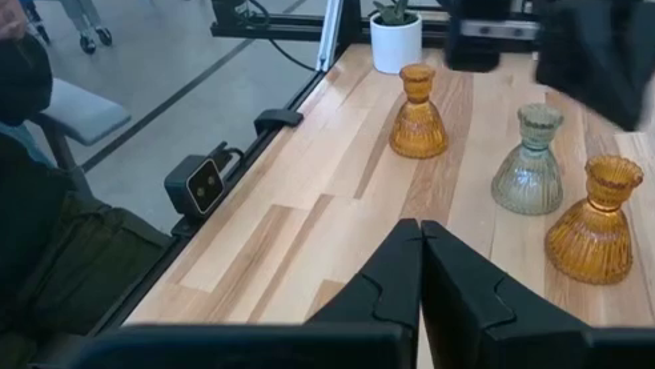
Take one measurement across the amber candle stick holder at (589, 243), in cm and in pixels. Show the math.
True size ~ 9.8 cm
Edges: (584, 281), (600, 156)
Apparent size = sqrt((600 - 584)**2 + (281 - 156)**2) = 126 px
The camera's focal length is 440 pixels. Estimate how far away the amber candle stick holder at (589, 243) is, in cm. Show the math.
Depth = focal length * true size / apparent size = 440 * 9.8 / 126 = 34.2 cm
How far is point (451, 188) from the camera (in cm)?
43.7
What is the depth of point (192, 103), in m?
2.20
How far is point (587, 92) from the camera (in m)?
0.23
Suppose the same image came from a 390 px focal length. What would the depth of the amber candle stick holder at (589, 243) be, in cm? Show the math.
Depth = focal length * true size / apparent size = 390 * 9.8 / 126 = 30.3 cm
